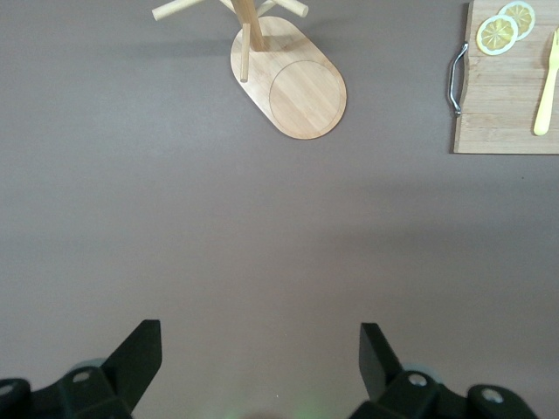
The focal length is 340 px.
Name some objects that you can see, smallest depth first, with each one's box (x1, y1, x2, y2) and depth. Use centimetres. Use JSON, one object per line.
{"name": "lemon slice", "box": [476, 15, 519, 56], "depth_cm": 52.9}
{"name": "wooden cutting board", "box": [454, 0, 559, 155], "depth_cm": 55.1}
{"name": "wooden mug rack", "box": [152, 0, 347, 140], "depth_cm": 55.9}

